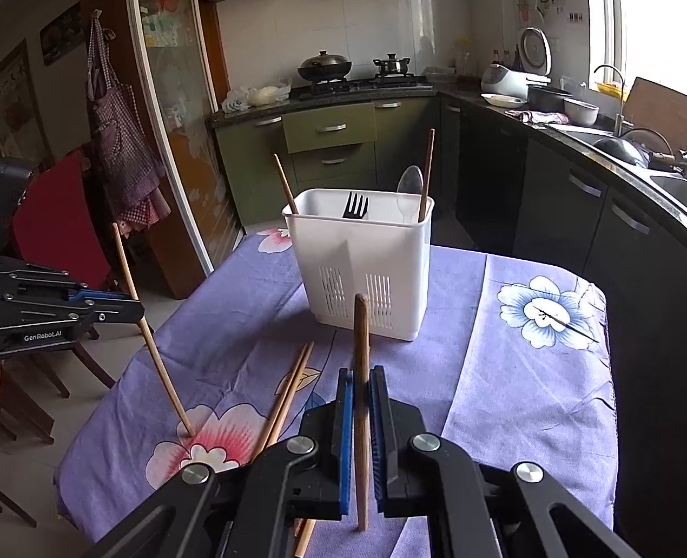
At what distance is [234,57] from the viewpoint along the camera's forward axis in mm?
1819

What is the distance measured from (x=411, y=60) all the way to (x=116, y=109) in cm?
186.9

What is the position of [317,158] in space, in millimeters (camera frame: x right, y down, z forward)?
(-149, -689, 1814)

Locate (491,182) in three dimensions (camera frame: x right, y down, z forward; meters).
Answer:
(0.632, -0.425, 1.292)

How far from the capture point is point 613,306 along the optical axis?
2.112 ft

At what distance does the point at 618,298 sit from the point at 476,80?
187.3cm

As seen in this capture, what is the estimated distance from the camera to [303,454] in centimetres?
7.5

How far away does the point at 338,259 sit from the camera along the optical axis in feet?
1.108

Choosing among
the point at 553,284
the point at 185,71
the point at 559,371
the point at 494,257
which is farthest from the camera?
the point at 185,71

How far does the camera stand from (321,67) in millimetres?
1626

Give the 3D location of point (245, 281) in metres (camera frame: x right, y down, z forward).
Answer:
(-0.157, 0.002, 0.520)

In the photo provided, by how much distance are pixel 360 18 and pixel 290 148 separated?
3.713 ft

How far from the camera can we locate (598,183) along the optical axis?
63.6 centimetres

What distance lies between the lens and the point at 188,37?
1306mm

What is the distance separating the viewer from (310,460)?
74 mm

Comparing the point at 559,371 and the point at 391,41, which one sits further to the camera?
the point at 391,41

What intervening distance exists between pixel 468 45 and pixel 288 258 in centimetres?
227.4

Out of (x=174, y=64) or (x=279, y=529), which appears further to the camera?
(x=174, y=64)

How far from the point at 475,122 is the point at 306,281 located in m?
1.315

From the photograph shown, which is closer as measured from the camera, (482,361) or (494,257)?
(482,361)

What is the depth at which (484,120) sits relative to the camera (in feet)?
3.916

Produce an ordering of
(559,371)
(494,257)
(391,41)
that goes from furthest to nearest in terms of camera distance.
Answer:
(391,41)
(494,257)
(559,371)

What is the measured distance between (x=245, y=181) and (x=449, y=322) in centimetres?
176.2
